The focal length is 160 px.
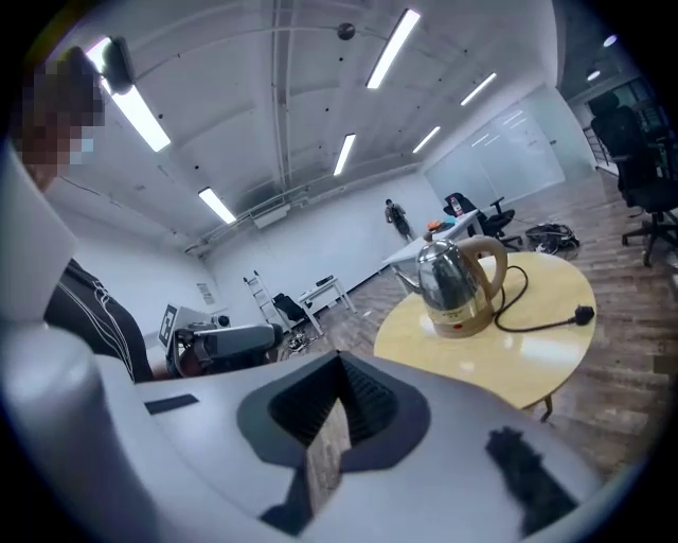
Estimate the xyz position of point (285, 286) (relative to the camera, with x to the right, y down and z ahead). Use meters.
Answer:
(-1.452, 0.378, 4.013)

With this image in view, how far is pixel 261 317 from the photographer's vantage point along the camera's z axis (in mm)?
3803

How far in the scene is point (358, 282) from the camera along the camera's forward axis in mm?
4385

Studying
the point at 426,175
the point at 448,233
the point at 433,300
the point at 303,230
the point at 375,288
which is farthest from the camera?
the point at 426,175

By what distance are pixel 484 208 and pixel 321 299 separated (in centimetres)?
569.7

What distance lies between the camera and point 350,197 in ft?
15.027

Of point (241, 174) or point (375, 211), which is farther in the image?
point (375, 211)

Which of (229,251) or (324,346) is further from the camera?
(229,251)

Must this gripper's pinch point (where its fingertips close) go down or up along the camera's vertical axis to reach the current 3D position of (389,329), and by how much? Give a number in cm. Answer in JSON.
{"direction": "down", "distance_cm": 14.1}

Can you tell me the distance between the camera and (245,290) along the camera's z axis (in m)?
3.790

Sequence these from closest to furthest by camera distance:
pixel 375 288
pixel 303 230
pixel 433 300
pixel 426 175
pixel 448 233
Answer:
pixel 433 300 → pixel 448 233 → pixel 375 288 → pixel 303 230 → pixel 426 175

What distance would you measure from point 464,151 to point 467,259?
19.866 ft

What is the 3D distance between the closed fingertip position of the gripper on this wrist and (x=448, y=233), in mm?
1239

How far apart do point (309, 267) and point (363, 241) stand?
1.703m

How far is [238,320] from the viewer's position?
3.669 metres

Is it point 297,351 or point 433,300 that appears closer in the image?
point 433,300

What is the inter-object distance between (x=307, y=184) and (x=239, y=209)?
182.5 centimetres

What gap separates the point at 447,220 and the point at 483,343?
4.570 feet

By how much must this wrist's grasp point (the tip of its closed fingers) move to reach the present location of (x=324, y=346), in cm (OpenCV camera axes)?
(-24.8, 107.1, 219.4)

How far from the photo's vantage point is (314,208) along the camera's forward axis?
4.342 metres

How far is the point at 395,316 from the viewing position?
568mm

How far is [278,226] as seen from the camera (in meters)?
4.116

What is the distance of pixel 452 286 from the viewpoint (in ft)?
0.928

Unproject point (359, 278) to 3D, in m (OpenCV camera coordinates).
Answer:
(0.502, 0.169, 4.399)

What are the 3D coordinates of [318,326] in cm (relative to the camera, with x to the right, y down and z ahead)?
(-41.5, 96.4, 277.0)

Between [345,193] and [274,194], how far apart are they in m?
2.063

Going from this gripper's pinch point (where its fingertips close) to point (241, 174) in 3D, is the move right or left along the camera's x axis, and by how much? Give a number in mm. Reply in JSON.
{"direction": "left", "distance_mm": 1948}
